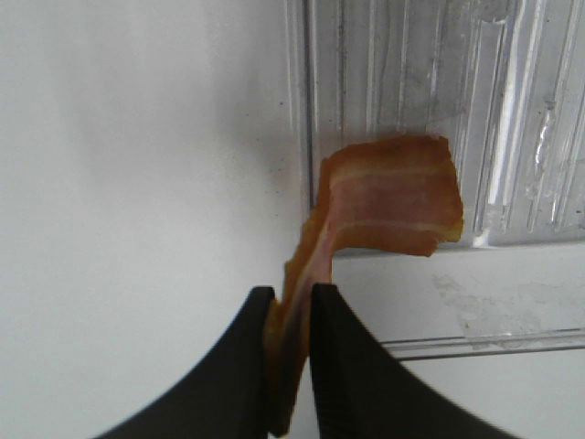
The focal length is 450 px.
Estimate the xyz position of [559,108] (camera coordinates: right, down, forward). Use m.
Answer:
(0.098, -0.033, 0.165)

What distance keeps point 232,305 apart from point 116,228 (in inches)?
2.29

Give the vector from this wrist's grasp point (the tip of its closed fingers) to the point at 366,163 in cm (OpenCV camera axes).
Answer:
(2.8, -4.5, 4.4)

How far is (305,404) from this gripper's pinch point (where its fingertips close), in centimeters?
12.1

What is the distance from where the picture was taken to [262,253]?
0.185 metres

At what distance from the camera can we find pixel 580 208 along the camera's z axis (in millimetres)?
183

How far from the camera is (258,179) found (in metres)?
0.171

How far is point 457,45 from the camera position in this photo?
15.4 cm

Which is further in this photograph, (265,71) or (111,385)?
(111,385)

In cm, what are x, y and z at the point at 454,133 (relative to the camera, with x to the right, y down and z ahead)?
(6.0, -2.4, 16.7)

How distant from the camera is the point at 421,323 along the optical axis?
20.4 cm

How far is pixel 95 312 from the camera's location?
0.192 meters

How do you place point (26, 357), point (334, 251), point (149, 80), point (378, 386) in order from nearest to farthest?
point (378, 386) → point (149, 80) → point (334, 251) → point (26, 357)

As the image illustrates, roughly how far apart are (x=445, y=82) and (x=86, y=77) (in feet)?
0.404

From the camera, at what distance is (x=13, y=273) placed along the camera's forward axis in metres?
0.183

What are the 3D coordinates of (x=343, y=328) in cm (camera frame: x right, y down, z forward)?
(1.1, 2.6, 9.2)

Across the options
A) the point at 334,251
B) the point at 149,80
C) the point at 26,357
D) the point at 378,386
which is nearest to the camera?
the point at 378,386

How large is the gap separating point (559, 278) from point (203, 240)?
0.153m

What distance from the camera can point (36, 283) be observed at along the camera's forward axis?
0.185 m

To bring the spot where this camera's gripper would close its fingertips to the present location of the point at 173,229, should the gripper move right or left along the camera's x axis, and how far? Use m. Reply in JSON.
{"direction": "left", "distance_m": 0.046}

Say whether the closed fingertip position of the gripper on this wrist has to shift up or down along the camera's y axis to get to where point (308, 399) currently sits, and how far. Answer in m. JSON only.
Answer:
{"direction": "down", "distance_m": 0.065}

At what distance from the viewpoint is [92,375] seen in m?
0.207

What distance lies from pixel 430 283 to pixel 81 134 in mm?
150

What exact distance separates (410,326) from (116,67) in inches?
6.29

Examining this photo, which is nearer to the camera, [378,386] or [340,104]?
[378,386]

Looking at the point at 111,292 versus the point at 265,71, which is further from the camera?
the point at 111,292

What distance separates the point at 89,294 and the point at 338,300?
127mm
